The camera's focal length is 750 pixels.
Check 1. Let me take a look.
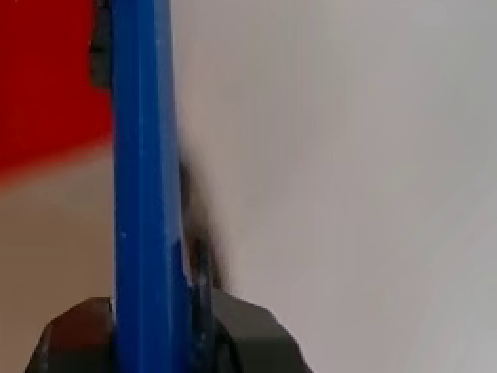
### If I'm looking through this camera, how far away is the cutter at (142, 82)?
about 8.0 cm

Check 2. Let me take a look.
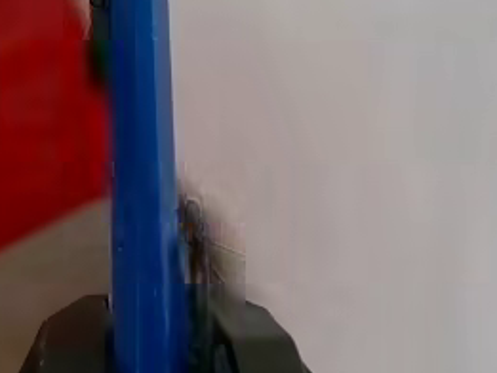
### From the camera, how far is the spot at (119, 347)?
about 7.1 cm

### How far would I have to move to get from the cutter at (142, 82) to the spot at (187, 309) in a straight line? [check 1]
about 2.5 cm

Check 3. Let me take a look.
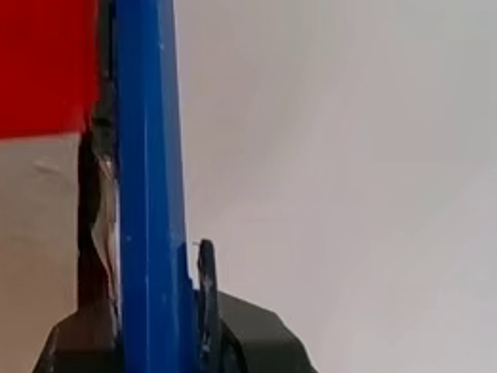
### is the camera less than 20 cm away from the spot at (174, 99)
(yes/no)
yes

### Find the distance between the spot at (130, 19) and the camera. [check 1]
about 8.4 cm

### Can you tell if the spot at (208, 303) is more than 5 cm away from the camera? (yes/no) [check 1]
yes

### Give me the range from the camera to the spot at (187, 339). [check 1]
about 7.4 cm

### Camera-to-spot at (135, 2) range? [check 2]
about 7.9 cm

